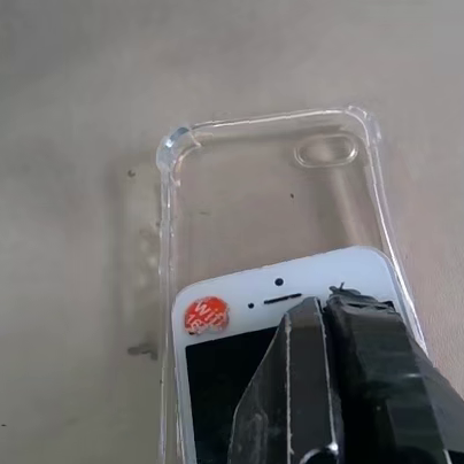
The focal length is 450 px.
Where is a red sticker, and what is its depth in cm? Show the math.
Location: (205, 317)
Endpoints: (184, 319), (228, 310)
Size in pixels = √((228 − 184)² + (319 − 310)²) = 45 px
Real size ≈ 1.1 cm
Depth = focal length × real size ÷ size in pixels = 450 × 1.1 ÷ 45 = 11.0 cm
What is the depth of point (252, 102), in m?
0.14
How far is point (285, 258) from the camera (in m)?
0.12
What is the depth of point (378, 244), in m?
0.12
